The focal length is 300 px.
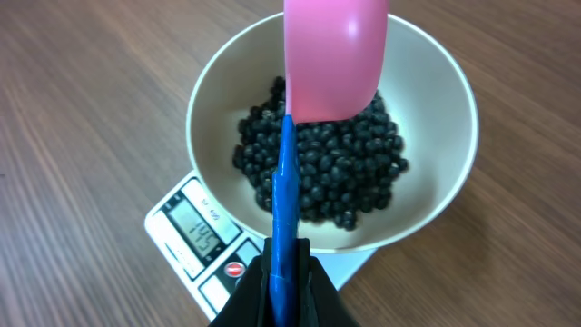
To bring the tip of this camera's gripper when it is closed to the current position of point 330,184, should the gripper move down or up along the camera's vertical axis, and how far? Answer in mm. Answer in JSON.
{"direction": "up", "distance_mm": 20}

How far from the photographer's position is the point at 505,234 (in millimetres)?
230

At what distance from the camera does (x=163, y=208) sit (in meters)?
0.251

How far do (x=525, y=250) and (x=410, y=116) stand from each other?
0.137 meters

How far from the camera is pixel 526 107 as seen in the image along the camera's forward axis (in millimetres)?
270

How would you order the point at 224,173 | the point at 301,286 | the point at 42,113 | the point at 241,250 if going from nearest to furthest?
the point at 301,286, the point at 224,173, the point at 241,250, the point at 42,113

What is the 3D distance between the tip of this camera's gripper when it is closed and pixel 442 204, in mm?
93

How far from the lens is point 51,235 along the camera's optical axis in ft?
0.896

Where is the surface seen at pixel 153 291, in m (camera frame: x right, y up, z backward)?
(-0.111, -0.107, -0.243)

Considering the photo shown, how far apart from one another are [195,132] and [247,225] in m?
0.069

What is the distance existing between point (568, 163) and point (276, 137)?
0.248 m

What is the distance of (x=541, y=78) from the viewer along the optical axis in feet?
0.916

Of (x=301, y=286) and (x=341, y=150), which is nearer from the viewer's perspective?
(x=301, y=286)

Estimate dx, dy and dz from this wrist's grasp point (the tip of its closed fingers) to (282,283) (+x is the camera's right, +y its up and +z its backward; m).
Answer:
(-0.001, 0.005, 0.022)

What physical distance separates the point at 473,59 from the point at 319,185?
227 millimetres

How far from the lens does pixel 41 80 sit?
1.156 ft

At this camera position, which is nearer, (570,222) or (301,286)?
(301,286)

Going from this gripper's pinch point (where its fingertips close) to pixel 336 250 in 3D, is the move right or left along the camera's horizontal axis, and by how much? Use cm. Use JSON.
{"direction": "right", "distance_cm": 2.4}

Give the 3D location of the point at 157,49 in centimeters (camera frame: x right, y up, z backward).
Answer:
(-15.5, 13.6, -35.0)

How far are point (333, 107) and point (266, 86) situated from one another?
13.3 centimetres

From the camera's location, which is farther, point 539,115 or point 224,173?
point 539,115

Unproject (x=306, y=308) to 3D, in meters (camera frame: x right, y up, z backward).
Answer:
(0.004, -0.034, -0.069)

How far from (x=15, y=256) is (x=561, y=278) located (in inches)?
17.93

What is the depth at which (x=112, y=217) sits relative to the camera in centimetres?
27.3

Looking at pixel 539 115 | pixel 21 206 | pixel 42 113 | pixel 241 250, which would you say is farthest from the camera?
pixel 42 113

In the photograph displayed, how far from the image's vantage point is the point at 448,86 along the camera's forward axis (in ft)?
0.585

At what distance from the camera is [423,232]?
0.238 meters
